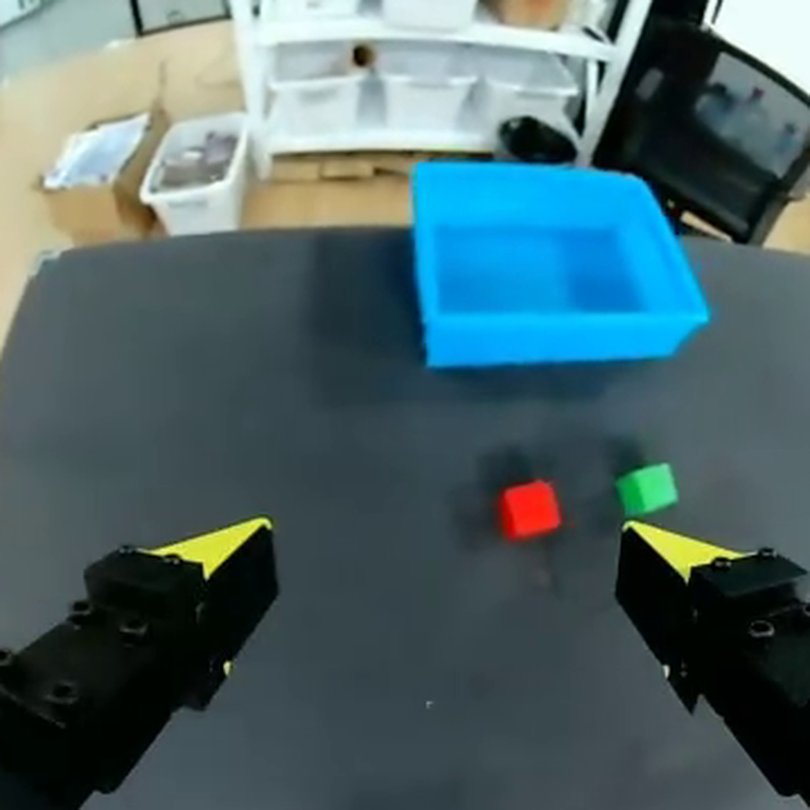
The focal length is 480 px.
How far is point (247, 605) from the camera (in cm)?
8.8
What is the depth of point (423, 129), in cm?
142.1
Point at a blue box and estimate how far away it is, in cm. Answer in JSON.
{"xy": [569, 337], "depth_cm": 34.5}
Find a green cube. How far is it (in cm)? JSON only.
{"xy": [646, 486], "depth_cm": 31.0}
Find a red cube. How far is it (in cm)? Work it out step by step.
Location: (531, 511)
Edge pixels: (500, 517), (557, 504)
Size in pixels = sqrt((557 - 500)^2 + (517 - 504)^2) = 58 px
Actual size ≈ 3.8 cm
Distance from the camera = focal length * actual size / size in pixels = 480 * 3.8 / 58 = 31.4 cm
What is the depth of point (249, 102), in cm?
123.4
